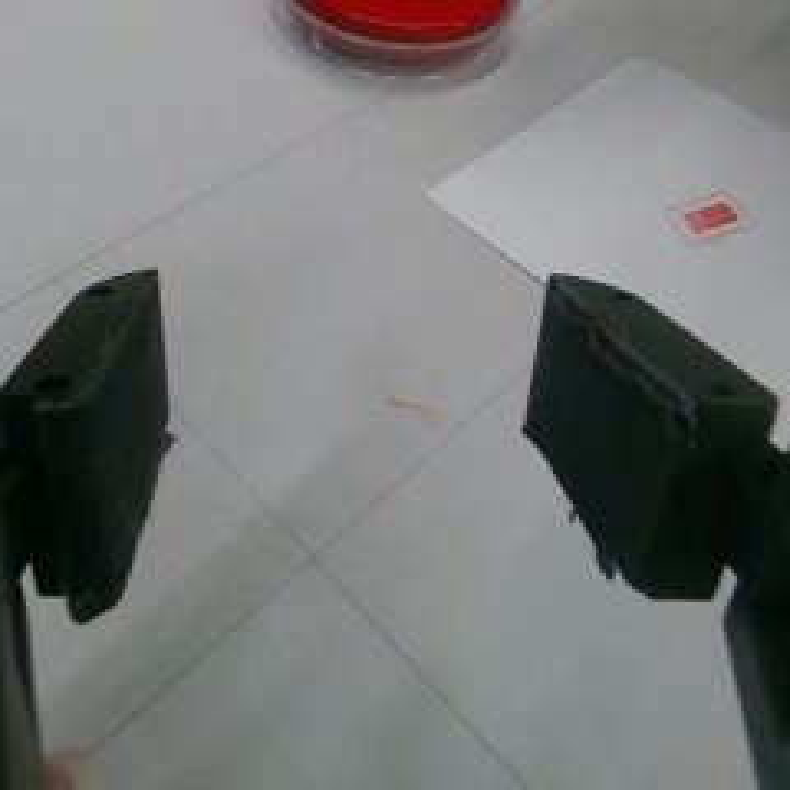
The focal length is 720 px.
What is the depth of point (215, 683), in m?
0.13
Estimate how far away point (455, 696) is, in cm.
12.8
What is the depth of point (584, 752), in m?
0.12
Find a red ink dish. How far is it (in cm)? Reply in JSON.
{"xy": [393, 37], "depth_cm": 21.3}
